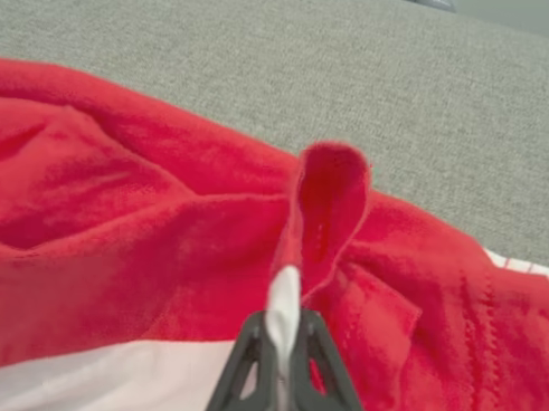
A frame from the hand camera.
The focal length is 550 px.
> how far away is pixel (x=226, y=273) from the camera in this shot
11.7 cm
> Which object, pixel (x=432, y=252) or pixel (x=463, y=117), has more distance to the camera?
pixel (x=463, y=117)
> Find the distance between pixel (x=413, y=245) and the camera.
12.3 cm
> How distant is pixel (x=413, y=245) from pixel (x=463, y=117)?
11.4 cm
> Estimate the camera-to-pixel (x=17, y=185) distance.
10.3 cm
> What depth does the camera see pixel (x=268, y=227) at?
11.7 cm
